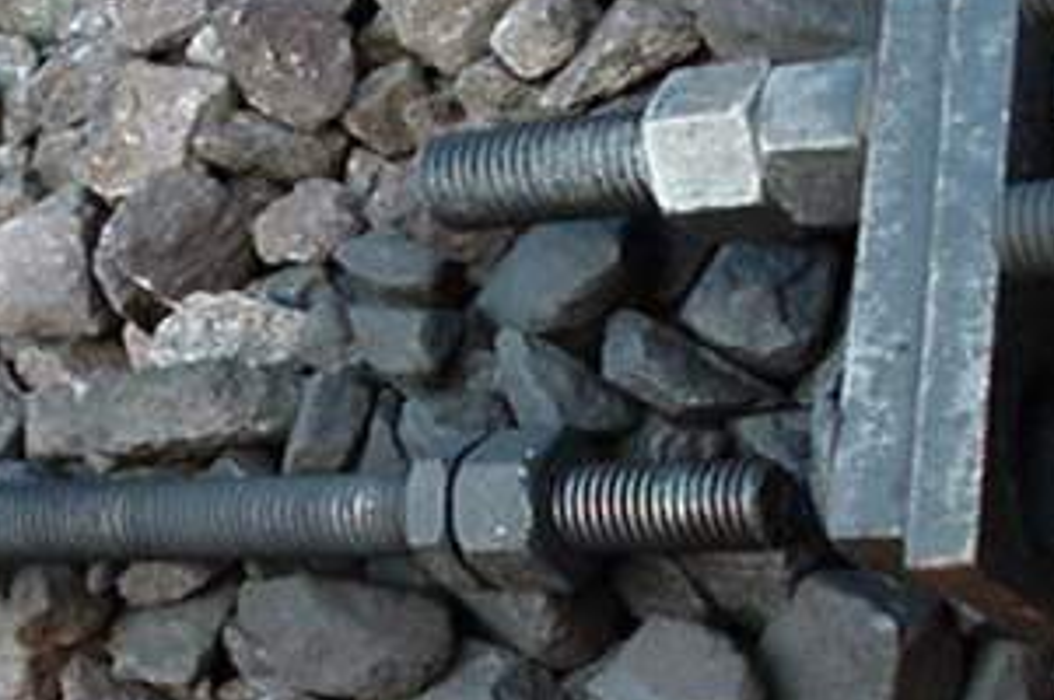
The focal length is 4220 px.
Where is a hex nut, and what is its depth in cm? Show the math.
Location: (817, 141)
Edge pixels: (810, 229), (824, 61)
Span in pixels = sqrt((824 - 810)^2 + (229 - 61)^2) = 169 px
True span ≈ 3.3 cm
Distance from the camera = focal length * true span / span in pixels = 4220 * 3.3 / 169 = 82.4 cm
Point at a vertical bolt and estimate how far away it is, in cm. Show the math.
Location: (537, 169)
Edge pixels: (418, 183), (642, 162)
Span in pixels = sqrt((642 - 418)^2 + (183 - 162)^2) = 225 px
True span ≈ 4.7 cm
Distance from the camera = focal length * true span / span in pixels = 4220 * 4.7 / 225 = 88.2 cm
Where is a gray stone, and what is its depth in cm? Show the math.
Location: (162, 411)
Edge pixels: (29, 425), (299, 400)
Span in pixels = sqrt((299 - 29)^2 + (425 - 400)^2) = 271 px
True span ≈ 6.1 cm
Distance from the camera = focal length * true span / span in pixels = 4220 * 6.1 / 271 = 95.0 cm
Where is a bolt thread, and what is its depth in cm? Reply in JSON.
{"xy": [183, 519], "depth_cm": 91.1}
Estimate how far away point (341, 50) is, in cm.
97.6
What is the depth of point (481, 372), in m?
0.927
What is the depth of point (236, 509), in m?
0.904
